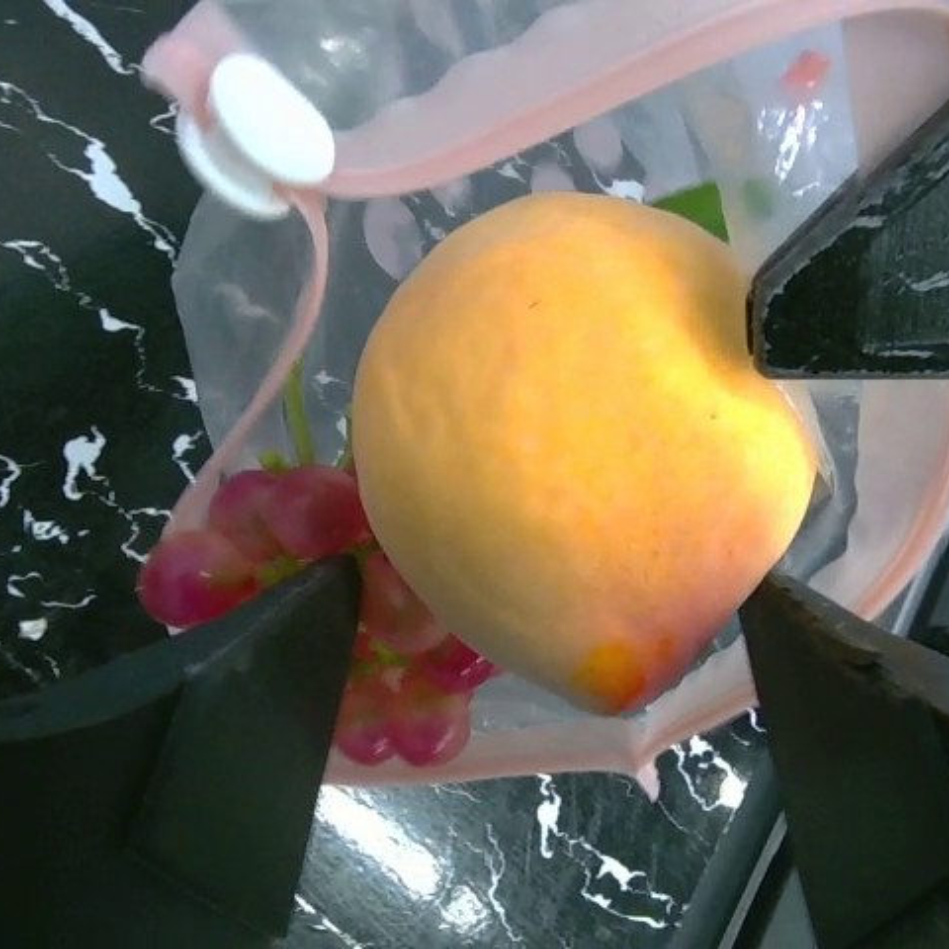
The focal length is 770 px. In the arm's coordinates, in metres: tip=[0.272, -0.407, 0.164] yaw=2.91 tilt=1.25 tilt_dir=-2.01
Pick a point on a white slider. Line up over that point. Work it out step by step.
White slider: pixel (269, 139)
Where the gripper would land: (550, 581)
Gap right in the picture: about -0.066 m
Gap up in the picture: about 0.044 m
Picture right, in the arm's axes = (cos(yaw), sin(yaw)) = (cos(2.91), sin(2.91)) = (-0.973, 0.230)
Picture up, in the arm's axes = (-sin(yaw), cos(yaw)) = (-0.230, -0.973)
Move = gap right * picture right + gap up * picture up = -0.066 * (-0.973, 0.230) + 0.044 * (-0.230, -0.973) = (0.054, -0.058) m
Goal = tip + move = (0.272, -0.407) + (0.054, -0.058) = (0.326, -0.465) m
Length of the move = sqrt(0.054^2 + (-0.058)^2) = 0.079 m
Already lined up (within 0.02 m)? 0.079 >= 0.02, so no
